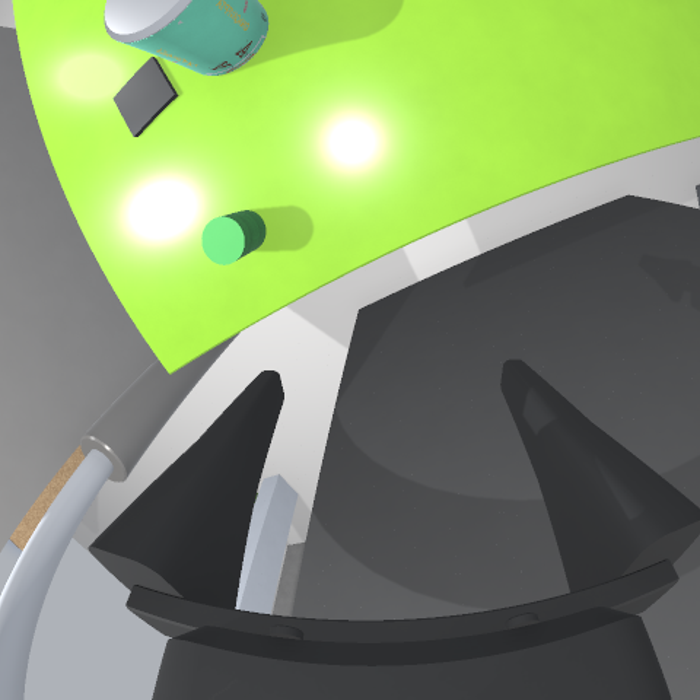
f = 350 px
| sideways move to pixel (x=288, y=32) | 7.4 centimetres left |
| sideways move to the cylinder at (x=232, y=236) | 10.5 centimetres left |
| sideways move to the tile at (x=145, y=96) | 20.2 centimetres left |
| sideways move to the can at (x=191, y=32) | 11.0 centimetres left |
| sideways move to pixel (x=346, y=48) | 2.9 centimetres left |
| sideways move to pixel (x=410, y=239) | 1.8 centimetres right |
